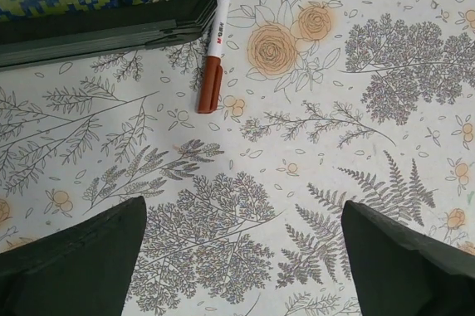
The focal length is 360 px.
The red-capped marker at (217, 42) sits 15 cm from the gripper's fingertips.
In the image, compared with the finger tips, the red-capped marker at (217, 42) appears higher.
